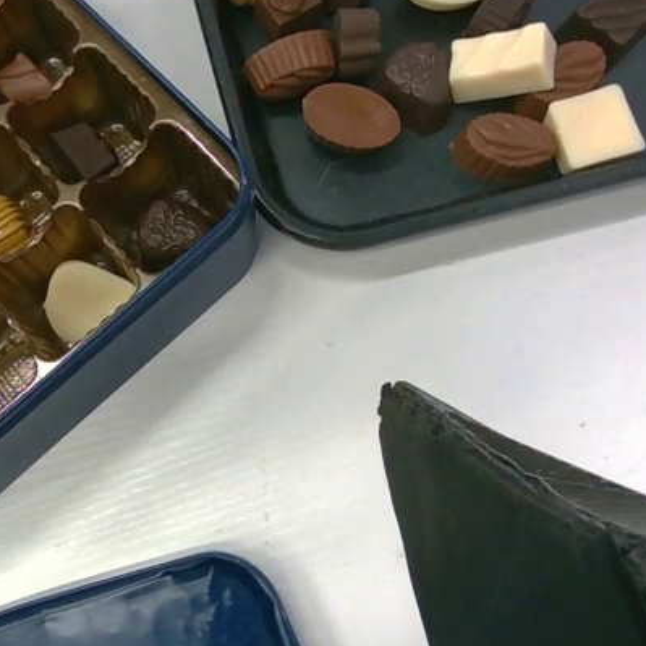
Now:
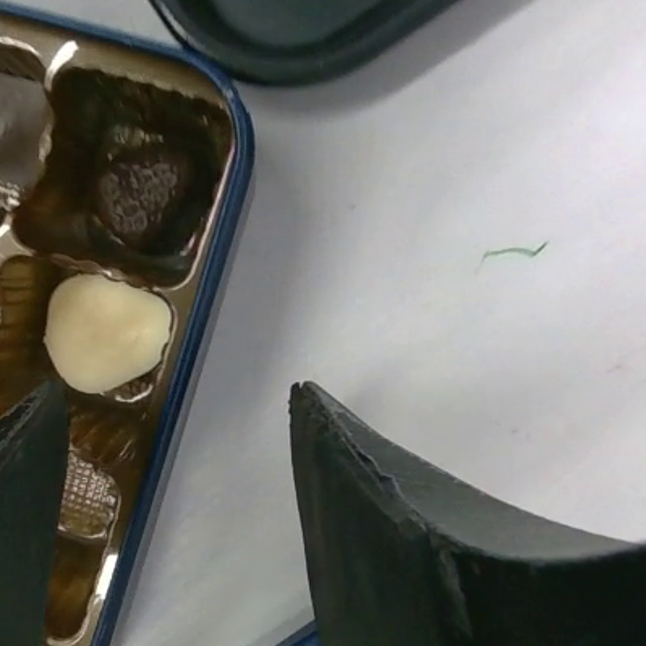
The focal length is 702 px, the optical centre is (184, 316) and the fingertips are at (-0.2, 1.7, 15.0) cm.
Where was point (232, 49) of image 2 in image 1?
[279, 206]
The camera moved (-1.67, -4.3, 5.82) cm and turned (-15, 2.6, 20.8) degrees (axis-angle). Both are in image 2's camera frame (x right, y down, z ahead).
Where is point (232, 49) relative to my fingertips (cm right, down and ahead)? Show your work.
Match in image 1: (279, 206)
Lens distortion: small
Corrected for the turn = (279, 206) rotated by (15, -2.6, -20.8) degrees = (170, -14)
Shift in y = -14 − 49 = -63 px
Pixels from centre = -14 − 316 = -330 px
Depth = (focal length × move down − pixels from centre × move ahead) / shift = (702 × (-4.3) − (-330) × 5.82) / (-63) = (-3018.6 − (-1920.6)) / (-63) = -1098 / (-63) = 17.4 cm
Right of the camera = (x − centre x) × depth / focal length = (232 − 184) × 17.4 / 702 = 1.2 cm
Down from the camera = (y − centre y) × depth / focal length = (49 − 316) × 17.4 / 702 = -6.6 cm
Offset = (right, down, depth) − fingertips = (1.2, -6.6, 17.4) − (-0.2, 1.7, 15.0) = (1.4, -8.3, 2.4) cm
Between the fingers? no
